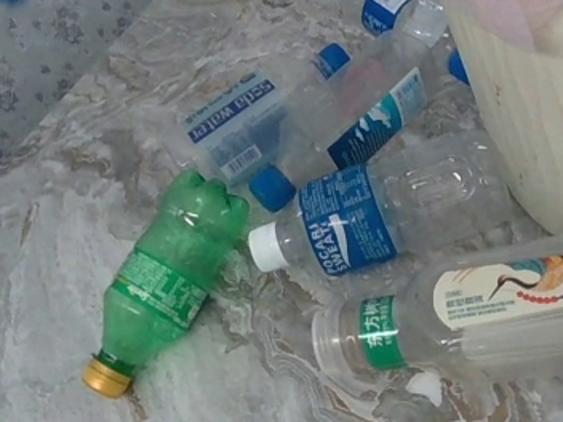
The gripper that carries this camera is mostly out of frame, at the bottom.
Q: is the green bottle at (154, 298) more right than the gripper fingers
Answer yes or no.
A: No
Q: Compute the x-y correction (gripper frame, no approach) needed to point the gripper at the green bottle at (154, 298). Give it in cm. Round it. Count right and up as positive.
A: (-8, -18)
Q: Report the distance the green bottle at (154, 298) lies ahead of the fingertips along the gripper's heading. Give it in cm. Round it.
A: 26
